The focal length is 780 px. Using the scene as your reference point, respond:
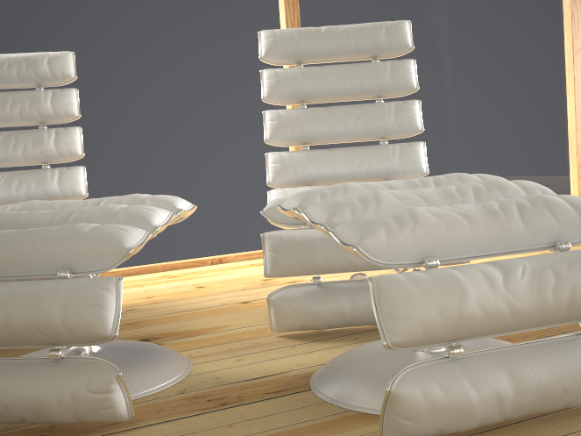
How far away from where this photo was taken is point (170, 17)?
3.63m

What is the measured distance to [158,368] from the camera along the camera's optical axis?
72.3 inches

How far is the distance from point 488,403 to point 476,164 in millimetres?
3238

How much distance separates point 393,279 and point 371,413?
35cm

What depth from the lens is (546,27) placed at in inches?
179

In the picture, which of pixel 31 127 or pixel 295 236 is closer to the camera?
pixel 295 236

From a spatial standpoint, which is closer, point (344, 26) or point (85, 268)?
point (85, 268)

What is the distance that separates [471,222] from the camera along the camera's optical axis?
1.42 m

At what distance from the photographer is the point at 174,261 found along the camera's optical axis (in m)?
3.70

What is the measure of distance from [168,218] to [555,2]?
11.7 ft

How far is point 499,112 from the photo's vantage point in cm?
445

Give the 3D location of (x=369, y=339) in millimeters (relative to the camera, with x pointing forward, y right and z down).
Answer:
(2087, 213, 326)

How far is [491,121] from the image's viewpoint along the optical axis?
4.42 m

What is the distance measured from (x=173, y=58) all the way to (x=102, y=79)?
347 mm

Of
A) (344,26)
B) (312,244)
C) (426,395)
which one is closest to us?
(426,395)

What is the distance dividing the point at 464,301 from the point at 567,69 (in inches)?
149

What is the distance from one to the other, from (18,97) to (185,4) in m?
1.05

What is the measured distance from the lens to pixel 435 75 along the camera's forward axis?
4.25m

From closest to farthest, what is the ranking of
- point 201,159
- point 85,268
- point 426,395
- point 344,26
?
point 426,395
point 85,268
point 344,26
point 201,159

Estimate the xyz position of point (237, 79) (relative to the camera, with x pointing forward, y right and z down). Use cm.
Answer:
(378, -25, -67)

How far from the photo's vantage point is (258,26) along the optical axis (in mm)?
3816

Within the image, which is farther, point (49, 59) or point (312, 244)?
point (49, 59)

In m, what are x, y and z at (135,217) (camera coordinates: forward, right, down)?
(1.74, -0.35, 0.00)
